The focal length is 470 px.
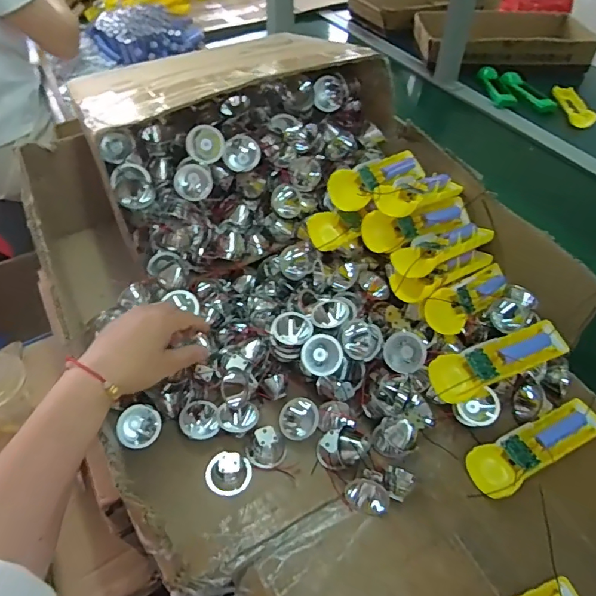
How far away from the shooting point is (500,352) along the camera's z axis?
1.644ft

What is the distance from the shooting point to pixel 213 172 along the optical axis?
1.961ft

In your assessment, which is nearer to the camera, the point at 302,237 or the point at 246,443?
the point at 246,443

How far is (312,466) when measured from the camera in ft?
1.597

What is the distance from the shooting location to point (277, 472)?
480 mm

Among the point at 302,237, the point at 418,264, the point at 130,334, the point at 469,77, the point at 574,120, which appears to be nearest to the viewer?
the point at 130,334

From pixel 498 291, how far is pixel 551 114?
1.708 feet

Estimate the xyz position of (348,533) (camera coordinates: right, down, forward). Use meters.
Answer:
(0.048, 0.226, 0.453)

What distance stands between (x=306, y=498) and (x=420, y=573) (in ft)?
0.401

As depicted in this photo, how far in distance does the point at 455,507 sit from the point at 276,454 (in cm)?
18.4

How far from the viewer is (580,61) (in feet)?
3.101

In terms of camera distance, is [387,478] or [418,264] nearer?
[387,478]

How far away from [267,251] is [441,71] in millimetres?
663

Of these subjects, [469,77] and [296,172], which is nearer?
[296,172]

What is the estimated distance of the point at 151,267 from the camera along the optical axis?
565mm

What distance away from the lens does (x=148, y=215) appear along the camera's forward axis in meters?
0.562

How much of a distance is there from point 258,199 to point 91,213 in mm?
290

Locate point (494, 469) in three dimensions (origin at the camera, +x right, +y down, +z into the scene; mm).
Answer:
(200, 174, 480)

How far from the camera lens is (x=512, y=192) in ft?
3.268

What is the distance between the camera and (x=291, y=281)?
2.023ft

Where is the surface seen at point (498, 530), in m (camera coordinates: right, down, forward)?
(0.186, 0.215, 0.437)

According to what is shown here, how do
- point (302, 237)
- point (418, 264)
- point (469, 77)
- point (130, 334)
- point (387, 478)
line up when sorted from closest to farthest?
point (130, 334)
point (387, 478)
point (418, 264)
point (302, 237)
point (469, 77)

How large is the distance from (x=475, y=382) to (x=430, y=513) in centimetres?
13.8
